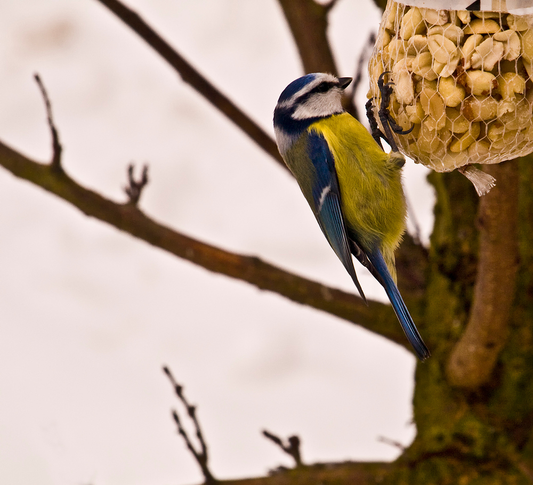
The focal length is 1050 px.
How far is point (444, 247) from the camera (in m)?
0.471
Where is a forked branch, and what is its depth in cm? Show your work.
Location: (182, 431)
Opposite edges: (165, 366), (210, 482)
Apparent span = √((210 − 165)² + (482 − 366)²) = 124 px
Real span ≈ 5.0 cm
Distance = focal length × real span ÷ apparent span = 1050 × 5.0 ÷ 124 = 42.3 cm
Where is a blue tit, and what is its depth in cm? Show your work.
Location: (346, 184)
Opposite edges: (297, 79), (425, 356)
Apparent span = √((425 − 297)² + (356 − 79)²) = 305 px
Real span ≈ 11.9 cm
Distance = focal length × real span ÷ apparent span = 1050 × 11.9 ÷ 305 = 41.0 cm
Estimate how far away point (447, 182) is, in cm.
47.5
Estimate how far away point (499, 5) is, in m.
0.317
